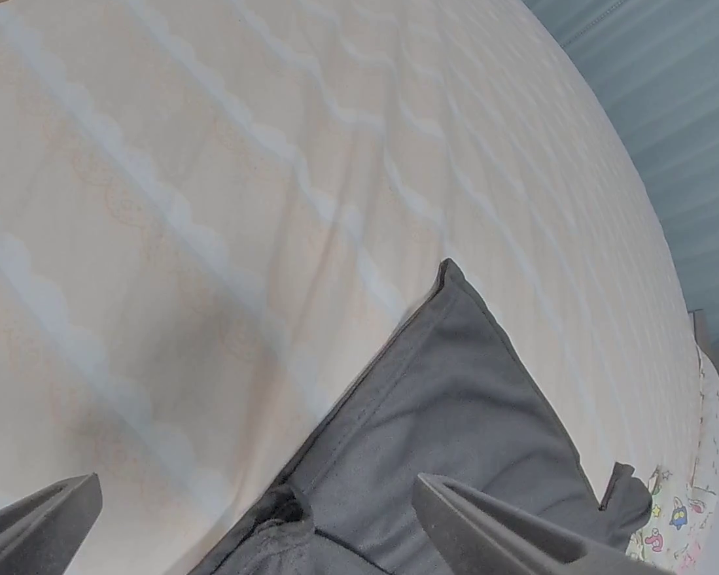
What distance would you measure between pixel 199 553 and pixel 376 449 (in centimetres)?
10.2

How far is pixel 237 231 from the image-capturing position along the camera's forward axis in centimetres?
16.6

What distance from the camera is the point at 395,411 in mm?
189

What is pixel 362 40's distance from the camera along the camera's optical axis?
0.287 meters

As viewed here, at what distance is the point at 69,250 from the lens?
0.376 ft

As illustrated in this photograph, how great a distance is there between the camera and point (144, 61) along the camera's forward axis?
158mm

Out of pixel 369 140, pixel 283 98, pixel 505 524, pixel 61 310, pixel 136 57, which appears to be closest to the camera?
pixel 505 524

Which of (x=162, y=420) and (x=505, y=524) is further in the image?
(x=162, y=420)

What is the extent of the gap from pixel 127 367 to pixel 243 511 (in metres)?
0.087

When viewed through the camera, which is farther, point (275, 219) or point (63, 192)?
point (275, 219)

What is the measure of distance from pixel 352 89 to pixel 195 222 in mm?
177

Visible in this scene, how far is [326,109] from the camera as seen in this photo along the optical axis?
0.758 ft

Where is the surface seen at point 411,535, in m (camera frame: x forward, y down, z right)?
(0.170, 0.138, 0.038)

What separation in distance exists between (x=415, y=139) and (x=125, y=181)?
0.222 m

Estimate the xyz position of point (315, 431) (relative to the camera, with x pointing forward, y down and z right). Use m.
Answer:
(0.162, 0.072, -0.020)

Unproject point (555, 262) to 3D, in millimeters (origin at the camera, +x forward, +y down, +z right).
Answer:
(360, -28, 211)

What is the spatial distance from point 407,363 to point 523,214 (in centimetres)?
22.7

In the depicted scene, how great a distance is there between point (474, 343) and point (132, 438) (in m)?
0.221

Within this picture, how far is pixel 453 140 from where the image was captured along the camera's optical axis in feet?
0.995

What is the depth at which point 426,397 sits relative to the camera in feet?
0.673

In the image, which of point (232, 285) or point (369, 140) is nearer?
point (232, 285)

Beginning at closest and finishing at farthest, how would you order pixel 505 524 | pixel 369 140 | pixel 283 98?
1. pixel 505 524
2. pixel 283 98
3. pixel 369 140

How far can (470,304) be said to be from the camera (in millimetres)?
252
